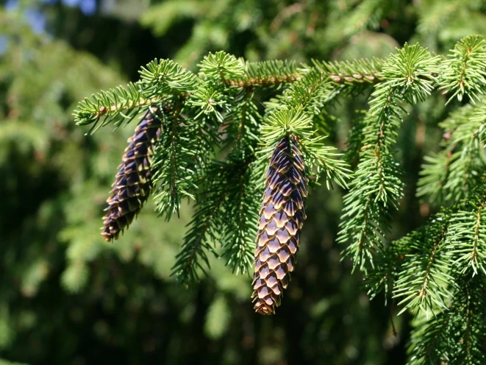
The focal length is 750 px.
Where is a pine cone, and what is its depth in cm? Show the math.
Location: (279, 225)
Opposite edges: (265, 313), (293, 135)
Size in pixels = sqrt((293 - 265)^2 + (313 - 135)^2) = 180 px
Actual size: about 11.8 cm
Depth = focal length * actual size / size in pixels = 750 * 11.8 / 180 = 49.2 cm
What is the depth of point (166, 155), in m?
0.535
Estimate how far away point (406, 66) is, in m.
0.513
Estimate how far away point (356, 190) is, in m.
0.539
